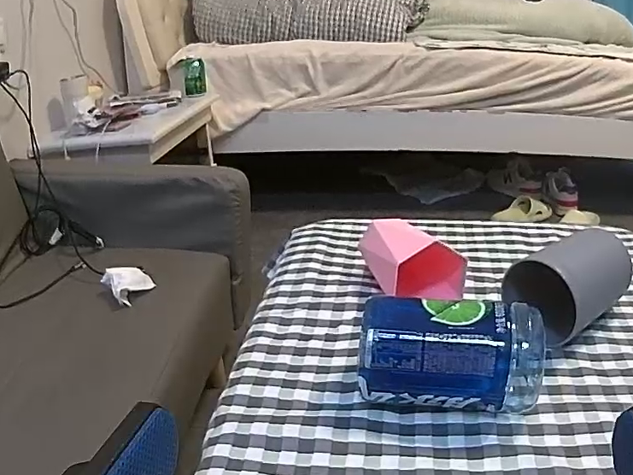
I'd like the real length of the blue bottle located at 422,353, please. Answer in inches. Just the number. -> 4.4
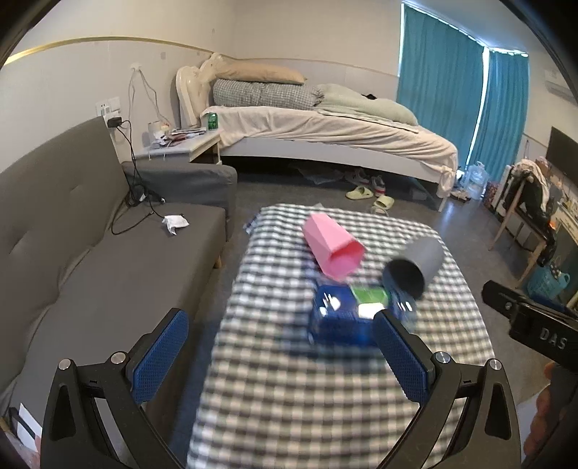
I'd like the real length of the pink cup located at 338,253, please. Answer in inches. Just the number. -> 4.1
